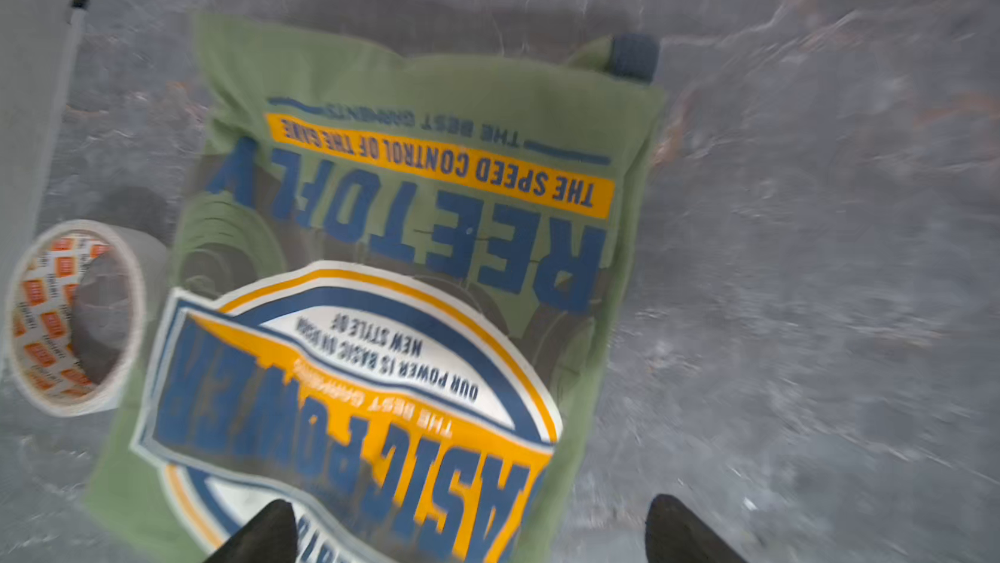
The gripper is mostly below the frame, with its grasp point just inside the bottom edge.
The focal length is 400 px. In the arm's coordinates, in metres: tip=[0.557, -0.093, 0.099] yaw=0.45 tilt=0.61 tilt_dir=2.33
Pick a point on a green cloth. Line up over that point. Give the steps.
Green cloth: pixel (343, 179)
Where the gripper would land: (496, 473)
Gap right in the picture ≈ -0.059 m
Gap up in the picture ≈ 0.102 m
Picture right, in the arm's axes = (cos(yaw), sin(yaw)) = (cos(0.45), sin(0.45)) = (0.900, 0.435)
Picture up, in the arm's axes = (-sin(yaw), cos(yaw)) = (-0.435, 0.900)
Move = gap right × picture right + gap up × picture up = -0.059 × (0.900, 0.435) + 0.102 × (-0.435, 0.900) = (-0.097, 0.066) m
Goal = tip + move = (0.557, -0.093) + (-0.097, 0.066) = (0.460, -0.027) m
Length of the move = √((-0.097)² + 0.066²) = 0.117 m
Lined up already (within 0.02 m)? 0.117 ≥ 0.02, so no
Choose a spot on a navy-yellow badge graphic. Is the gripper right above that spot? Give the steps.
Navy-yellow badge graphic: pixel (338, 391)
Where the gripper would land: (496, 473)
Gap right in the picture ≈ -0.058 m
Gap up in the picture ≈ 0.026 m
Picture right, in the arm's axes = (cos(yaw), sin(yaw)) = (cos(0.45), sin(0.45)) = (0.900, 0.435)
Picture up, in the arm's axes = (-sin(yaw), cos(yaw)) = (-0.435, 0.900)
Move = gap right × picture right + gap up × picture up = -0.058 × (0.900, 0.435) + 0.026 × (-0.435, 0.900) = (-0.064, -0.002) m
Goal = tip + move = (0.557, -0.093) + (-0.064, -0.002) = (0.493, -0.095) m
Length of the move = √((-0.064)² + (-0.002)²) = 0.064 m
Lined up (within 0.02 m)? 0.064 ≥ 0.02, so no
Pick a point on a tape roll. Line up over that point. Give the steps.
Tape roll: pixel (55, 386)
Where the gripper would land: (496, 473)
Gap right in the picture ≈ -0.235 m
Gap up in the picture ≈ 0.022 m
Picture right, in the arm's axes = (cos(yaw), sin(yaw)) = (cos(0.45), sin(0.45)) = (0.900, 0.435)
Picture up, in the arm's axes = (-sin(yaw), cos(yaw)) = (-0.435, 0.900)
Move = gap right × picture right + gap up × picture up = -0.235 × (0.900, 0.435) + 0.022 × (-0.435, 0.900) = (-0.221, -0.082) m
Goal = tip + move = (0.557, -0.093) + (-0.221, -0.082) = (0.336, -0.175) m
Length of the move = √((-0.221)² + (-0.082)²) = 0.236 m
Lined up already (within 0.02 m)? 0.236 ≥ 0.02, so no
